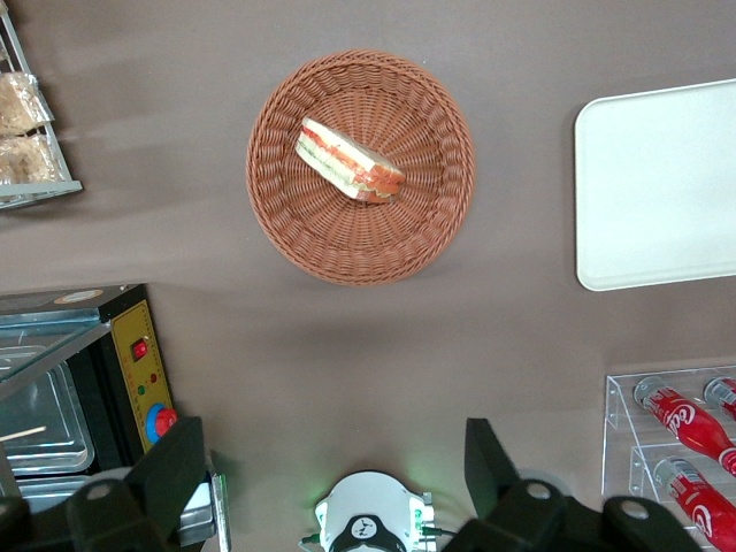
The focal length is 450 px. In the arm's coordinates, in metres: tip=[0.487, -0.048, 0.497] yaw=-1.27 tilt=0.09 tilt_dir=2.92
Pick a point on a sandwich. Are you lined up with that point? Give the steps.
Sandwich: pixel (349, 166)
Where the gripper would land: (375, 235)
Error right in the image: about -0.026 m
Error up in the image: about 0.095 m
Image right, in the arm's axes = (cos(yaw), sin(yaw)) = (cos(-1.27), sin(-1.27)) = (0.296, -0.955)
Image up, in the arm's axes = (-sin(yaw), cos(yaw)) = (0.955, 0.296)
Move = error right * image right + error up * image up = -0.026 * (0.296, -0.955) + 0.095 * (0.955, 0.296) = (0.083, 0.053) m
Target = tip + move = (0.487, -0.048) + (0.083, 0.053) = (0.570, 0.005) m
Distance to move = sqrt(0.083^2 + 0.053^2) = 0.098 m
Lined up (within 0.02 m)? 0.098 >= 0.02, so no
